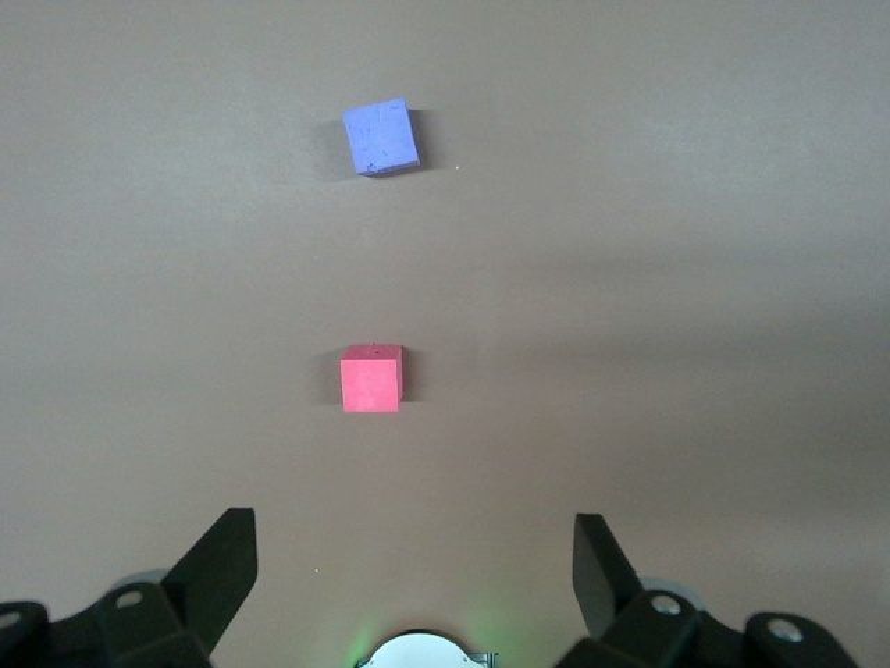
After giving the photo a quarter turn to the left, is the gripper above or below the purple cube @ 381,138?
Above.

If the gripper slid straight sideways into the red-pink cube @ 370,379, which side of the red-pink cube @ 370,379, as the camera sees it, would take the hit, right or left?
Right.

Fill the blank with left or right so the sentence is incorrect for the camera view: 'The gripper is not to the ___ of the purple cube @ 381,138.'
Right.

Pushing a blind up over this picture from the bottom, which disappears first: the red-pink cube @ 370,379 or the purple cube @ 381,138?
The red-pink cube.

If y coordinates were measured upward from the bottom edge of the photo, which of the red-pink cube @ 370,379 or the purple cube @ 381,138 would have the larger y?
The purple cube.

